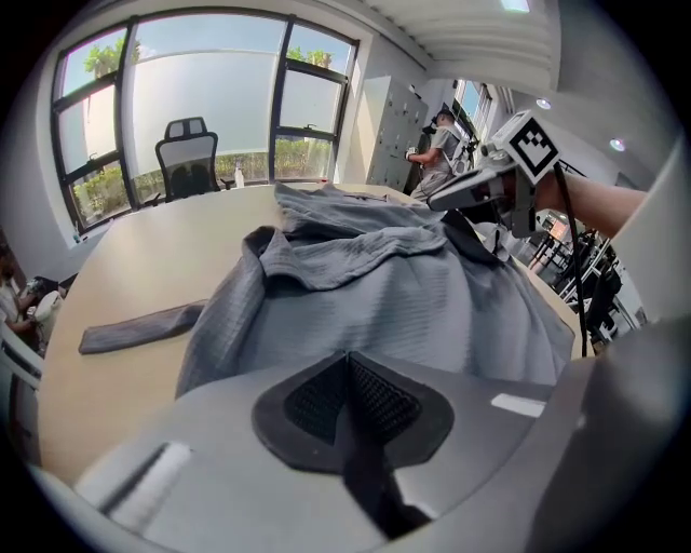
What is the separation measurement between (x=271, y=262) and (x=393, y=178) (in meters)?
2.40

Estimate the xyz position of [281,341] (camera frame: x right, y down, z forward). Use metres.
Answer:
(-0.043, 0.047, 0.103)

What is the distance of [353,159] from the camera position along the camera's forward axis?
5.990 feet

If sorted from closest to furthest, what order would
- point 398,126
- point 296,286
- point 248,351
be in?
point 248,351 → point 296,286 → point 398,126

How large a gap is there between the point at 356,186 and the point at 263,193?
0.36 meters

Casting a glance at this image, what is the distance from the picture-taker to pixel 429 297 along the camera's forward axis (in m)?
0.15

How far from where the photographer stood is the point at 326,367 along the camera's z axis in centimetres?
8.3

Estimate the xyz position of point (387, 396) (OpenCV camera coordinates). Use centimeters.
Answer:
(2.2, 6.3, 7.0)

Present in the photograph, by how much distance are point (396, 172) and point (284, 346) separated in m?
2.48

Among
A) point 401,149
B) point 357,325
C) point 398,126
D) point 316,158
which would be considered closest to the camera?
point 357,325

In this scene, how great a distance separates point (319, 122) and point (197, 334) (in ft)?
8.44

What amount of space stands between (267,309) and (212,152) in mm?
1649

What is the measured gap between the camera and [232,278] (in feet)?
0.40

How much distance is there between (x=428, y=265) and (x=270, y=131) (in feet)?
7.34

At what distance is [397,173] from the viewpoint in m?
2.00

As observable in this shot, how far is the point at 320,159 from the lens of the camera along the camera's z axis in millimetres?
2069

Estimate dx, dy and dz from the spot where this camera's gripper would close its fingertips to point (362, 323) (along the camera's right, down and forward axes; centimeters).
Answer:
(0.7, -1.4, 1.5)

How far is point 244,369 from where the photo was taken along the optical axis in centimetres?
10.1

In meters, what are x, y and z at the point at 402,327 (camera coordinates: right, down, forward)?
(0.048, 0.045, 0.127)

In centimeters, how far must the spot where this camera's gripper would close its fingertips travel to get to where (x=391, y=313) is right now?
4.4

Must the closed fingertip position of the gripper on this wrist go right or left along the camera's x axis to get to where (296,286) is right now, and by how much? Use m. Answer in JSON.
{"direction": "left", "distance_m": 0.051}

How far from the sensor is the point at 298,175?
2047 mm

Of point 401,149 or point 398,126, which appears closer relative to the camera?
point 398,126

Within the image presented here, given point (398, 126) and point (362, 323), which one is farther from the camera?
point (398, 126)

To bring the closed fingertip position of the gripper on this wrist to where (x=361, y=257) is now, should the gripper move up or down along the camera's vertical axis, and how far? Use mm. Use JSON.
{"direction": "up", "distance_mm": 69}

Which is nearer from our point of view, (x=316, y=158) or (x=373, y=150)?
(x=373, y=150)

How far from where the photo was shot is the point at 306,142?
5.857 ft
